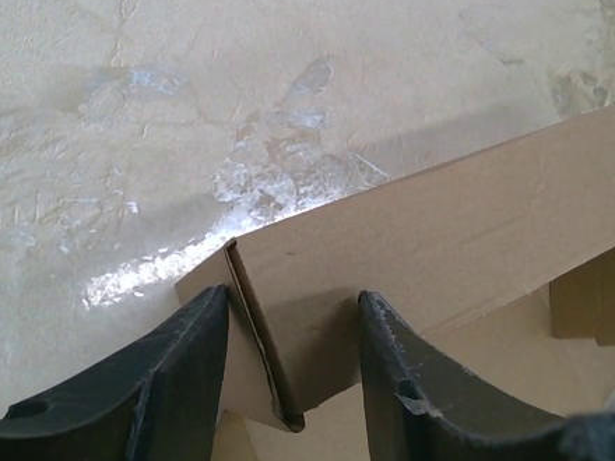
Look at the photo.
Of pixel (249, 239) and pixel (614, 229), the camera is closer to pixel (249, 239).
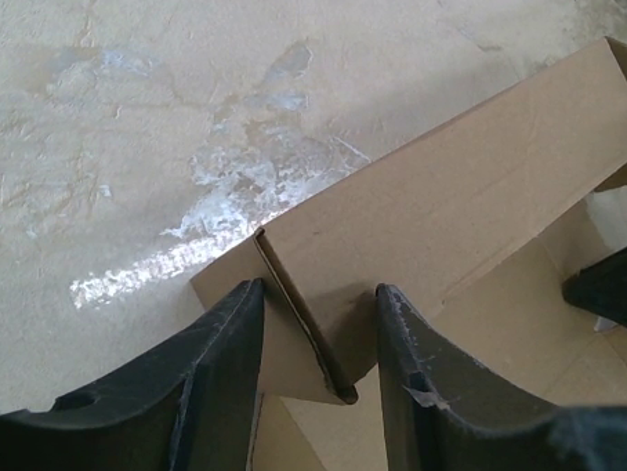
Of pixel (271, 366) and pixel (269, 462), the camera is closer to pixel (271, 366).
